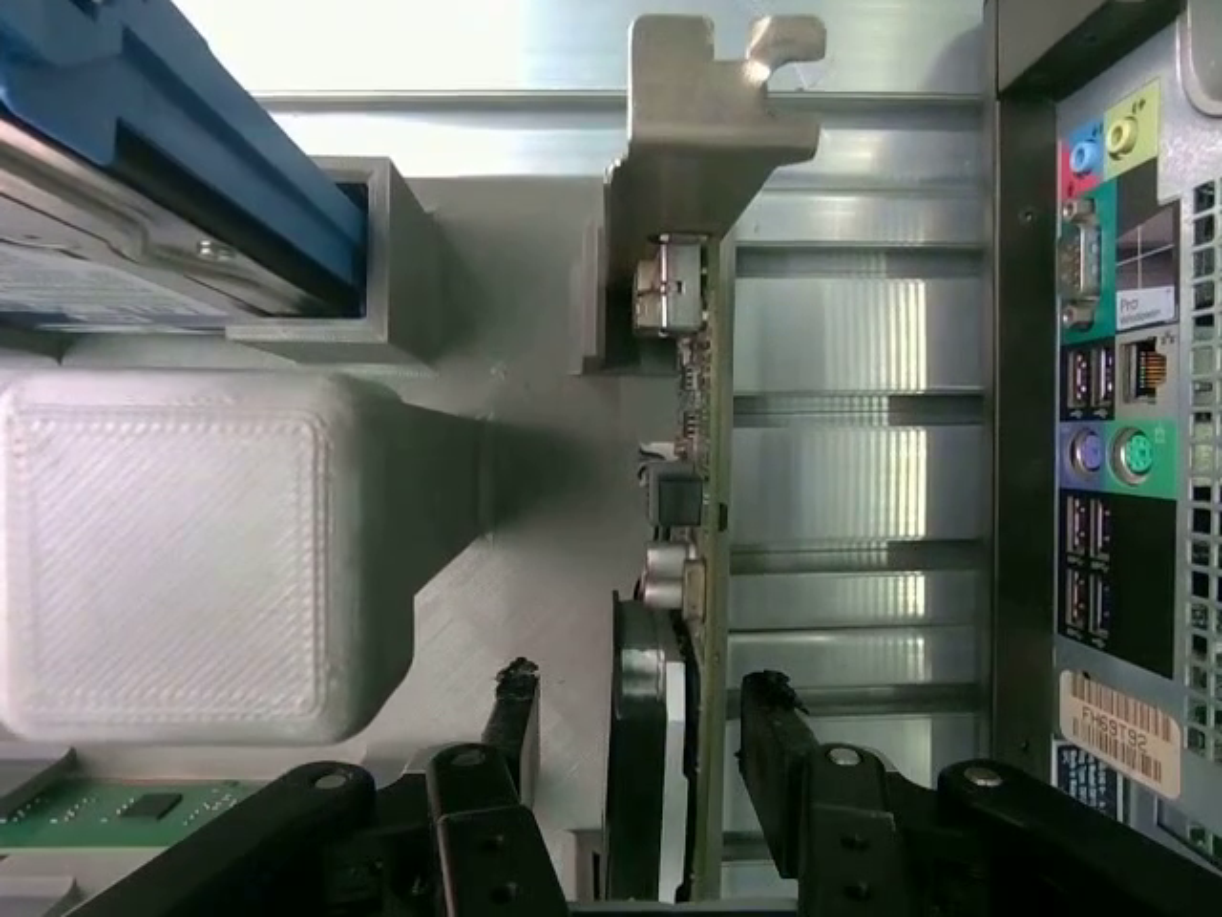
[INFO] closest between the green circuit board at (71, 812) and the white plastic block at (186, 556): the white plastic block
